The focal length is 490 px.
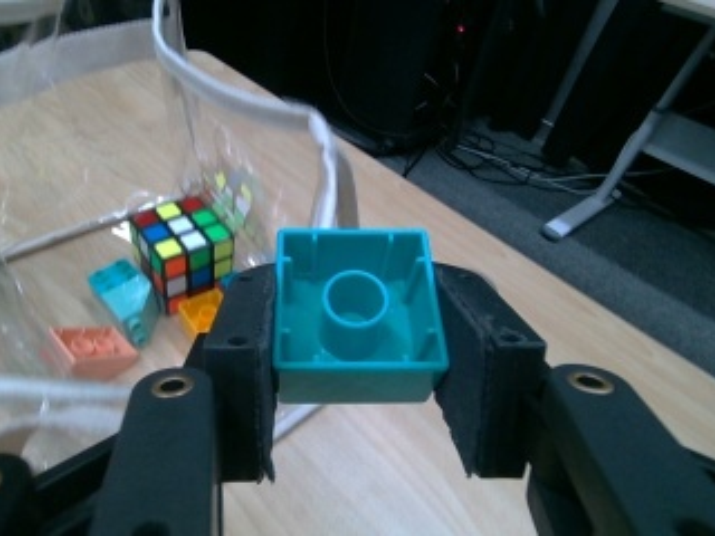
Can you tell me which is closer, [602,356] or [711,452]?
[711,452]

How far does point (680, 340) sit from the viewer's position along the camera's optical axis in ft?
4.967

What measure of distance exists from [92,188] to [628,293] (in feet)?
5.351

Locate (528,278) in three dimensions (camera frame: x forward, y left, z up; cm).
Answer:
(47.2, -15.8, -1.0)

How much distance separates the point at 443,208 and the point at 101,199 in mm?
339

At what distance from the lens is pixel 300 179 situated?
50.7cm

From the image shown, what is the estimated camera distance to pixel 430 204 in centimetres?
52.9

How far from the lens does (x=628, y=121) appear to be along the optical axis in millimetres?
1982

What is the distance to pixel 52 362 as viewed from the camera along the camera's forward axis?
299 mm

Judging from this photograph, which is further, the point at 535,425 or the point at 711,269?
the point at 711,269

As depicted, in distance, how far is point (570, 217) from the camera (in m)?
1.819

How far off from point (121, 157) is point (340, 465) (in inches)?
14.56

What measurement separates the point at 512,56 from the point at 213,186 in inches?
84.05

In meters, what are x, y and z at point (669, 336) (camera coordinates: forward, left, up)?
(1.515, -0.911, -0.201)

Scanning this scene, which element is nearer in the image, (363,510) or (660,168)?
(363,510)

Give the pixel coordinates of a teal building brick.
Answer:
[354, 313]

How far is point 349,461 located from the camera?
0.985 ft

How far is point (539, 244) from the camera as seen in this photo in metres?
1.721
